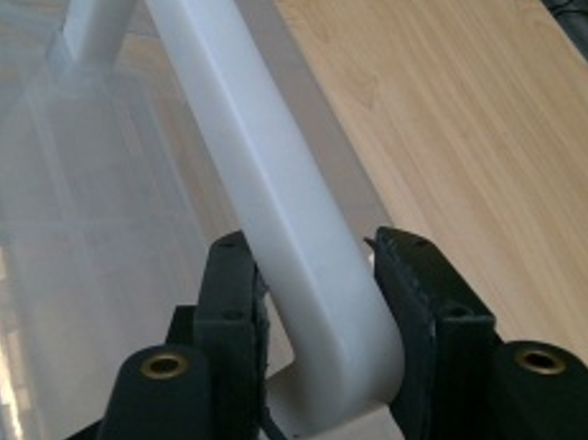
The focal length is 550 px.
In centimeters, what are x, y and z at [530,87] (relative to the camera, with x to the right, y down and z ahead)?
(18.2, -10.2, 43.5)

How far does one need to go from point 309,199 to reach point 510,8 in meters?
0.447

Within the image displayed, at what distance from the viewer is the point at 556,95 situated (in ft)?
1.424

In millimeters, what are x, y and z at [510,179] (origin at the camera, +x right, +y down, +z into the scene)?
(154, -29, 401)

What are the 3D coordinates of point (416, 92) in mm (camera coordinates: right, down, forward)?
(92, -96, 424)

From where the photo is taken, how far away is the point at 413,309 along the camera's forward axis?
0.083 metres

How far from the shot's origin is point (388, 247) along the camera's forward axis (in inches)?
3.86

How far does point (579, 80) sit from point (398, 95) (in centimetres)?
14.6

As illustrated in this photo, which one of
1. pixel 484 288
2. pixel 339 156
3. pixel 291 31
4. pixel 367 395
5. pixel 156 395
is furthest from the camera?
pixel 291 31

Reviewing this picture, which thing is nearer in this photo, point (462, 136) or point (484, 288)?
point (484, 288)

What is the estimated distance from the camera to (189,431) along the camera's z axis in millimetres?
58

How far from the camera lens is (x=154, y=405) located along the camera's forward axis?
0.202 feet

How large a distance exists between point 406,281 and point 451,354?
0.015 m

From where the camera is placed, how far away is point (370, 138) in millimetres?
405

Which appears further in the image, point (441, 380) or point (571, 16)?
point (571, 16)

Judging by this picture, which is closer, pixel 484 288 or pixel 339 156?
pixel 484 288

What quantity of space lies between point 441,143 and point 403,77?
0.205ft

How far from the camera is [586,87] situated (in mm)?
440

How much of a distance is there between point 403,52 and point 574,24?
45.24 inches

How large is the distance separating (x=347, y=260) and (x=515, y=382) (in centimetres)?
3.2

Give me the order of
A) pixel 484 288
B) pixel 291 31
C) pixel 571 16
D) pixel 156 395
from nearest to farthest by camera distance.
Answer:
1. pixel 156 395
2. pixel 484 288
3. pixel 291 31
4. pixel 571 16

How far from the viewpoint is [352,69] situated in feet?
1.407

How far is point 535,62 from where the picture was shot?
446 millimetres
